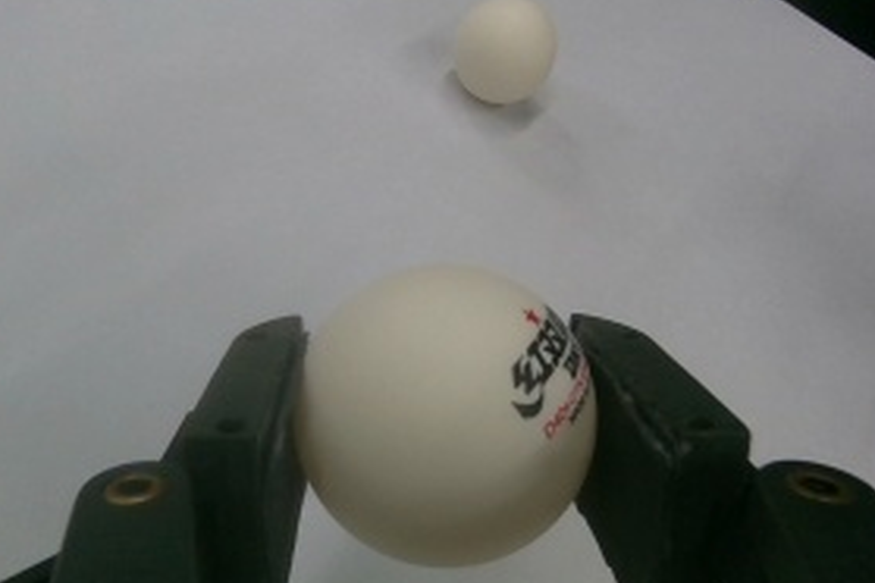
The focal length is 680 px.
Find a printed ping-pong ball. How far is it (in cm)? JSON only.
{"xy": [446, 402], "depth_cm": 6.2}
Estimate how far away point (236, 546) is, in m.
0.071
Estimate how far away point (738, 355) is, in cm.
23.8
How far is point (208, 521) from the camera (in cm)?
7.1
